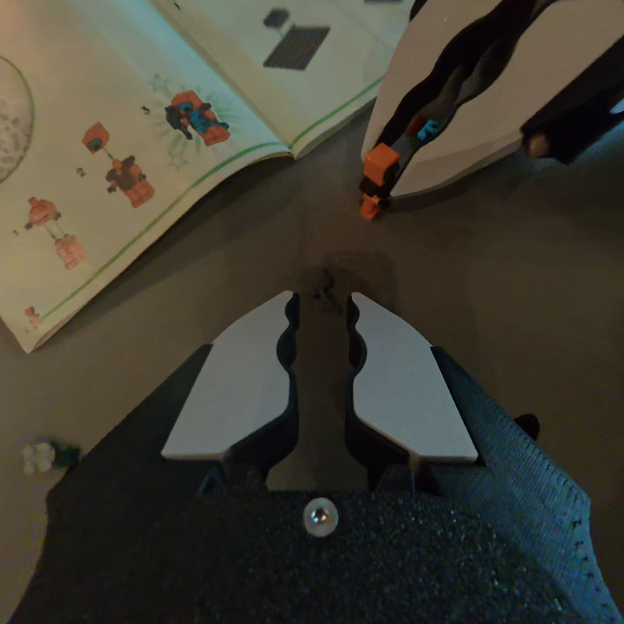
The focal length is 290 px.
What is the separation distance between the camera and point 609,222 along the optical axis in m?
0.174

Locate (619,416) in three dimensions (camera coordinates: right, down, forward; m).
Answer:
(0.171, 0.058, 0.152)

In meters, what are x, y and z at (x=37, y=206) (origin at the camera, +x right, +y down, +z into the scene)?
(-0.153, -0.059, 0.173)

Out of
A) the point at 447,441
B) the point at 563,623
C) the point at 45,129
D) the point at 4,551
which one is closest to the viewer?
the point at 563,623

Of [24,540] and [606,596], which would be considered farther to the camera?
[24,540]

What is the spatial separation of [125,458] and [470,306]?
17.2cm

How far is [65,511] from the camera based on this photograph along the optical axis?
5.4 centimetres

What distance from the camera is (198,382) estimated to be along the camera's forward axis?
0.081 meters

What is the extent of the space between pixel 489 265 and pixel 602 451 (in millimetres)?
118

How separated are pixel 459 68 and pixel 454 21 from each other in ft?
0.092

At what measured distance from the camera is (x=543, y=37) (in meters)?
0.102

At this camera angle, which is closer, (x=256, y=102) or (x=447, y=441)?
(x=447, y=441)

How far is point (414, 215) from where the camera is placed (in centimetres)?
17.9

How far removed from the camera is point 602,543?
0.141 m

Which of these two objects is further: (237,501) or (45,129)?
(45,129)

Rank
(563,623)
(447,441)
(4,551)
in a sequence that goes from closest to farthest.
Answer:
(563,623) < (447,441) < (4,551)

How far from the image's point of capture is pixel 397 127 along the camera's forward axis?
141 millimetres

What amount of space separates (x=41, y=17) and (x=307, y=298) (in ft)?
0.718

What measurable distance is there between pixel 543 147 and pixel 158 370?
0.216m

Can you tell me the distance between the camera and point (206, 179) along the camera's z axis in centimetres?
15.9

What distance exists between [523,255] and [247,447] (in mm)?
190

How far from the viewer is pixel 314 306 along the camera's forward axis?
0.170 meters

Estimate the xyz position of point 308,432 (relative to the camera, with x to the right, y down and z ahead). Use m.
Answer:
(-0.001, 0.065, 0.157)
